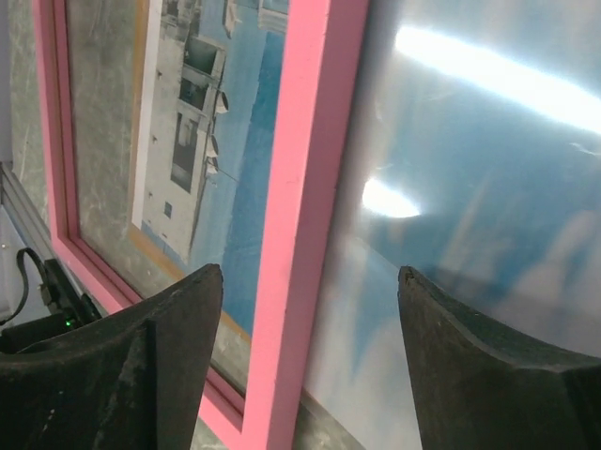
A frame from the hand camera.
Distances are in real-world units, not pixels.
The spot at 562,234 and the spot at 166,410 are 11.9cm apart.
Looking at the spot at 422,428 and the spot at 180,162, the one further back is the spot at 180,162.
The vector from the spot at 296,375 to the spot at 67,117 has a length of 32.7cm.
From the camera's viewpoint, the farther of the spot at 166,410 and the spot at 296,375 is the spot at 296,375.
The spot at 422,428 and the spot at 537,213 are 7.2cm apart.
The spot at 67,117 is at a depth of 38.3cm.
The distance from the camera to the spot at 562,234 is 11.7cm.
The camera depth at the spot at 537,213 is 12.1cm.
